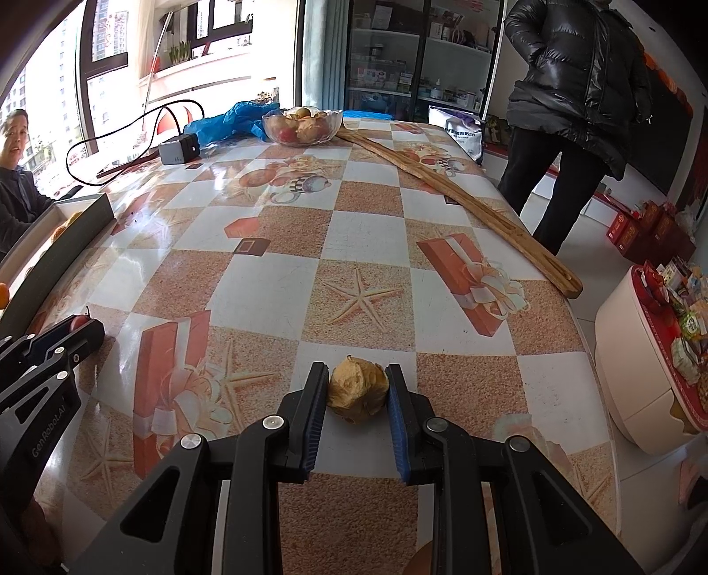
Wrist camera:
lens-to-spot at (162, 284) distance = 6.1 inches.
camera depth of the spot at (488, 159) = 57.6 inches.
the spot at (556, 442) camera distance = 4.0 inches.
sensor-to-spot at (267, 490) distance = 1.9 inches.
